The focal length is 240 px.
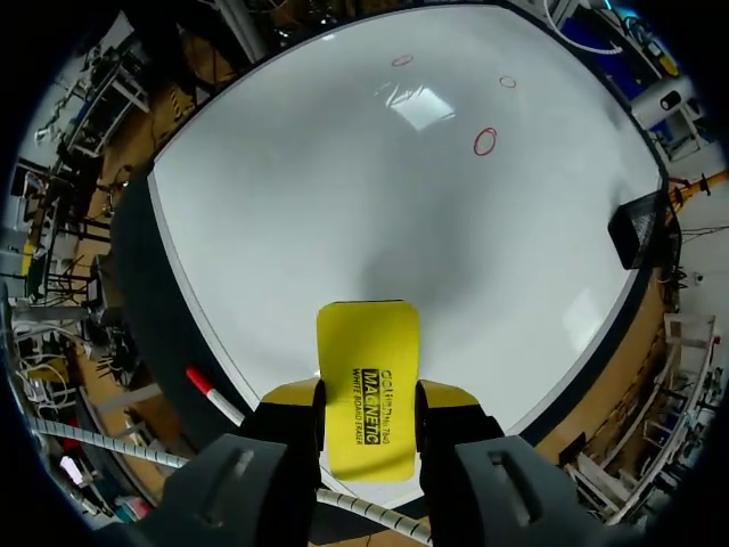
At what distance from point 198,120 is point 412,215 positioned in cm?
34.2

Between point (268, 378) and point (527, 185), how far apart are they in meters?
0.326

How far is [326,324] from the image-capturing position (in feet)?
0.376

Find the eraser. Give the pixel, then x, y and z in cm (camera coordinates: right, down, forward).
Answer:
[367,366], at (-0.1, 4.3, 11.2)

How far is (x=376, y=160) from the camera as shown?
207mm

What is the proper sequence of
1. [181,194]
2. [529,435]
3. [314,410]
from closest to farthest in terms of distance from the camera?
[314,410], [529,435], [181,194]

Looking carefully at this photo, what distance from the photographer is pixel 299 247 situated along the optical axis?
20.6cm

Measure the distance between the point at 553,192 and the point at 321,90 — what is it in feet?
0.949

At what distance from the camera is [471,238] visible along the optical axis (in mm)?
199

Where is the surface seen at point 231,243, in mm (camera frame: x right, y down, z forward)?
(-138, -35, 210)

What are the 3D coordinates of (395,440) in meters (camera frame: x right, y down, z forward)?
(0.014, 0.089, 0.110)

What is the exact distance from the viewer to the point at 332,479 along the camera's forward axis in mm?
192

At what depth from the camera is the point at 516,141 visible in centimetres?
20.1

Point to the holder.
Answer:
[639, 227]

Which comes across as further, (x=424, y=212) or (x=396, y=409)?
(x=424, y=212)

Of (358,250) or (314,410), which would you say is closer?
(314,410)

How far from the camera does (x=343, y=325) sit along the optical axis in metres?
0.114

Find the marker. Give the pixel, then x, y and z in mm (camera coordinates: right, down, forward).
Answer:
[216,393], at (-170, 127, 204)

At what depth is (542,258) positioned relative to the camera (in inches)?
7.63

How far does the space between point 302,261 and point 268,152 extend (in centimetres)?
13.0
